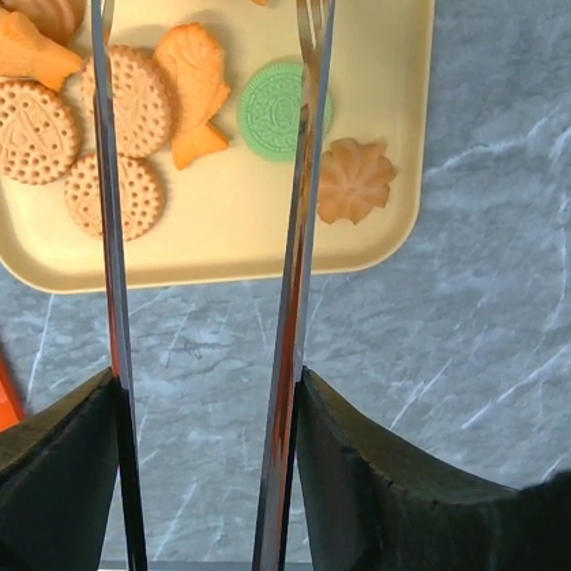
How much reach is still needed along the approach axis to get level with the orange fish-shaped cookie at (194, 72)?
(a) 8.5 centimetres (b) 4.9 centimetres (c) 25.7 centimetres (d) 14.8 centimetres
(d) 14.8 centimetres
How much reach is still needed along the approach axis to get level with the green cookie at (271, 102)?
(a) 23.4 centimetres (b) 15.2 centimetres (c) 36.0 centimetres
(b) 15.2 centimetres
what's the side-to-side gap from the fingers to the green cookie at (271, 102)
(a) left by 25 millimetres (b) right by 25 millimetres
(b) right by 25 millimetres
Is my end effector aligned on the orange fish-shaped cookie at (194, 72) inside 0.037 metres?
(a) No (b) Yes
(b) Yes
